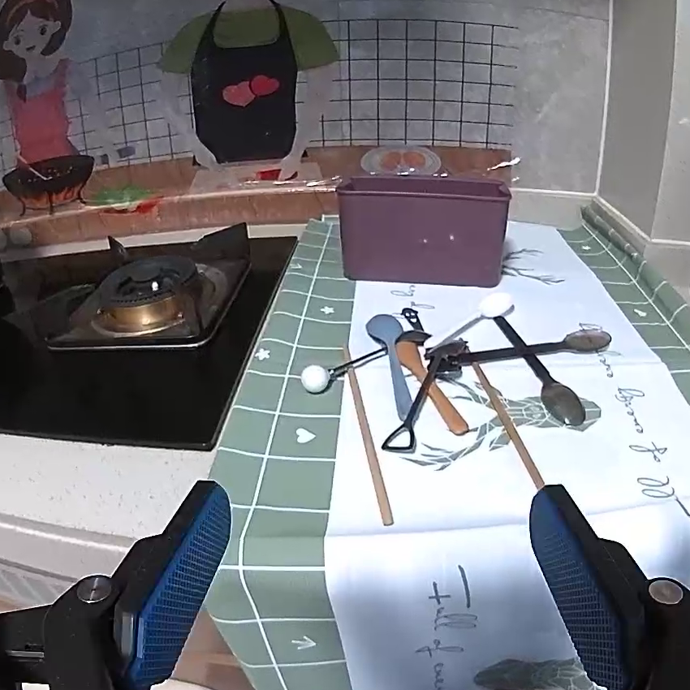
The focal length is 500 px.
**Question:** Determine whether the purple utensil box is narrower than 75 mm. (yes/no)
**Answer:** No

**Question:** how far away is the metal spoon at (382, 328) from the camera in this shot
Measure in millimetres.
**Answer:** 468

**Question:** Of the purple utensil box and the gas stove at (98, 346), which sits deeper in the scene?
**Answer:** purple utensil box

